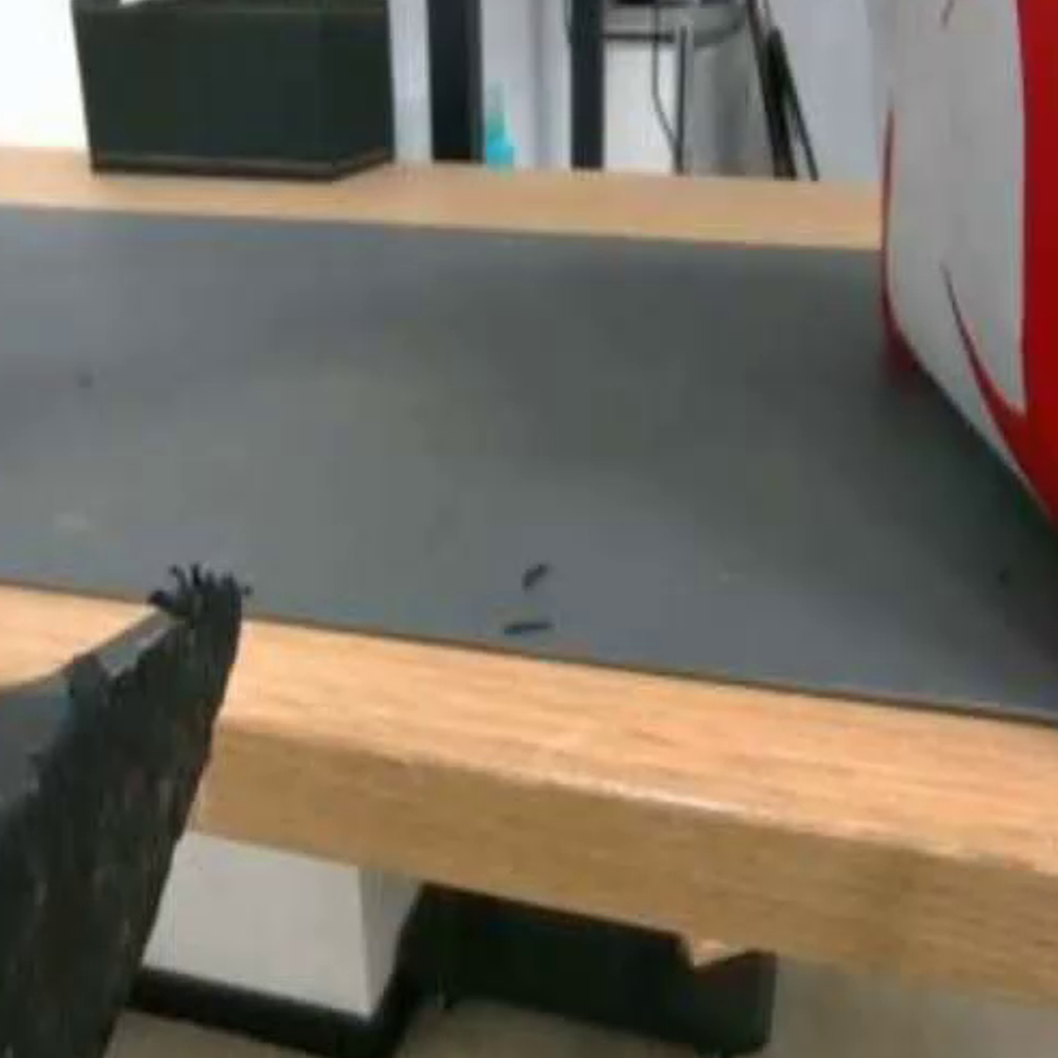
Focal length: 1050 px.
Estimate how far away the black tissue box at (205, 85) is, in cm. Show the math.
True size ~ 22.6 cm
Edges: (82, 85), (391, 85)
Size in the image = 391 - 82 = 309 px
Distance from the camera = focal length * true size / size in the image = 1050 * 22.6 / 309 = 76.8 cm
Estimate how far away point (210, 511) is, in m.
0.310
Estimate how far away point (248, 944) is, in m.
1.271
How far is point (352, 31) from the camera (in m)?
0.770
